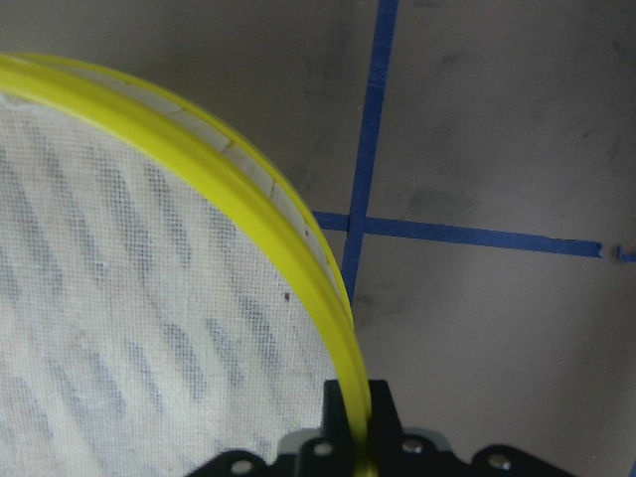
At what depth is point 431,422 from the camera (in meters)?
0.313

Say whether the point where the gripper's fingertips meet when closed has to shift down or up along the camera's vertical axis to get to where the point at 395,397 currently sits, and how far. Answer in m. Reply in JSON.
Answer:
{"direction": "down", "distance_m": 0.048}

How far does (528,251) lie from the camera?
0.926 ft

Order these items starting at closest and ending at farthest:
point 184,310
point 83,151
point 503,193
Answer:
point 83,151
point 184,310
point 503,193

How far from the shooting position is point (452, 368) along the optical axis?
30.2cm

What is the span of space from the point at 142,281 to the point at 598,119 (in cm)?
25.6

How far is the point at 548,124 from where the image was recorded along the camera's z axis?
0.855 feet

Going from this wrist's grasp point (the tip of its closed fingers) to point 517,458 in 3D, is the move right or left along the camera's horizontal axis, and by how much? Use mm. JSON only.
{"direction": "right", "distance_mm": 33}

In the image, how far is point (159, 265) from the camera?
6.71 inches

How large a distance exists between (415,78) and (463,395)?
0.207 metres

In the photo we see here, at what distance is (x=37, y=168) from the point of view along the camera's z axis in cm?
15.5

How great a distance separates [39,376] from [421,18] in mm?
243

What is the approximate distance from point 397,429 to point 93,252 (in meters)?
0.122

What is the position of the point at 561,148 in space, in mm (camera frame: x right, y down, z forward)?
(138, -50, 265)

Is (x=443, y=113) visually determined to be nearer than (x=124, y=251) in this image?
No

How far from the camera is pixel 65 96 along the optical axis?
0.099m

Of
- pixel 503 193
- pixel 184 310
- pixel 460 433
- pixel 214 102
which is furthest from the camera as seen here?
pixel 460 433

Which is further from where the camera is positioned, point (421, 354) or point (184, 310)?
point (421, 354)

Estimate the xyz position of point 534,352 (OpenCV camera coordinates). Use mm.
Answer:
(139, 77, 303)

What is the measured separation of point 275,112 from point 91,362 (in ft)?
0.491

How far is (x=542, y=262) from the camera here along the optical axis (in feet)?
0.935

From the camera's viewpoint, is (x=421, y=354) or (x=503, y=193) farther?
(x=421, y=354)

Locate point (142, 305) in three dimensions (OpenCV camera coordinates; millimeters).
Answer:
(-69, 27, 176)

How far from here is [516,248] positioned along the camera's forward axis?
0.281 meters

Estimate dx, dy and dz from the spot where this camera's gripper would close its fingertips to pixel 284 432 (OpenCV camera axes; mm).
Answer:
(-26, 18, 21)

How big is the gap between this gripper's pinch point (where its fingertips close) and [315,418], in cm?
2.2

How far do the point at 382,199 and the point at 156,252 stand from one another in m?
0.139
